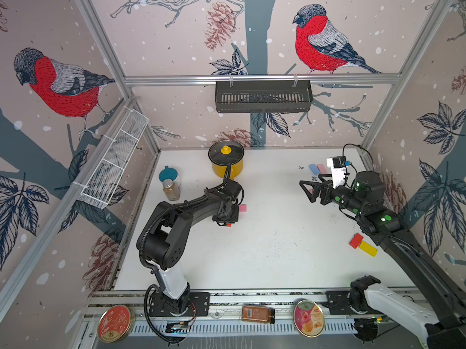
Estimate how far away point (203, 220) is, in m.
0.611
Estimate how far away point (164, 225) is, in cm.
53.7
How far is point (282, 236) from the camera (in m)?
0.909
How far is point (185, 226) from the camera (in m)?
0.486
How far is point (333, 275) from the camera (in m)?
0.816
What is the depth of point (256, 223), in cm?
94.5
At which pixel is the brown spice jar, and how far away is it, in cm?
(171, 189), 96.2 cm
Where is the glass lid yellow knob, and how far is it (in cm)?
(223, 152), 103.5 cm
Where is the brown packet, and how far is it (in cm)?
(254, 313), 69.3 cm
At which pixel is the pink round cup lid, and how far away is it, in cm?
(309, 317), 69.0 cm
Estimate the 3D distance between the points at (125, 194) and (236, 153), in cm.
54.7
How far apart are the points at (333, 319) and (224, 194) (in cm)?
55.0
